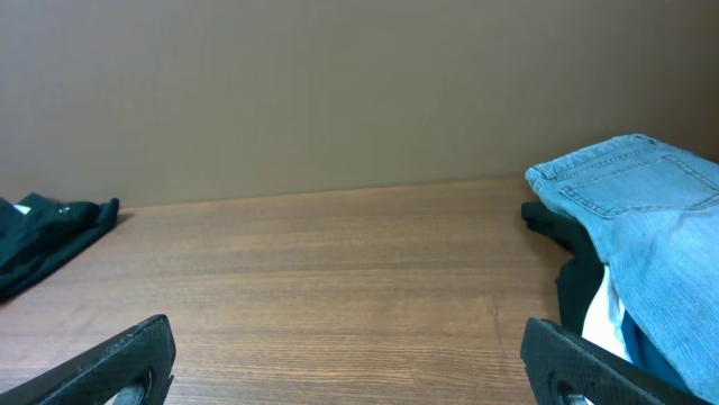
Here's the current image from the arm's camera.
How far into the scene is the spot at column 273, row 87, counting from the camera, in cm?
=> 56.9 centimetres
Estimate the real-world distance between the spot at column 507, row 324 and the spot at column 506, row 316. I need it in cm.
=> 1.1 centimetres
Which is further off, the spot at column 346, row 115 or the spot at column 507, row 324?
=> the spot at column 346, row 115
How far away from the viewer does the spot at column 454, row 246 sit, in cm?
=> 44.9 centimetres
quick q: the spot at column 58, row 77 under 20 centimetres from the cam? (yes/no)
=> no
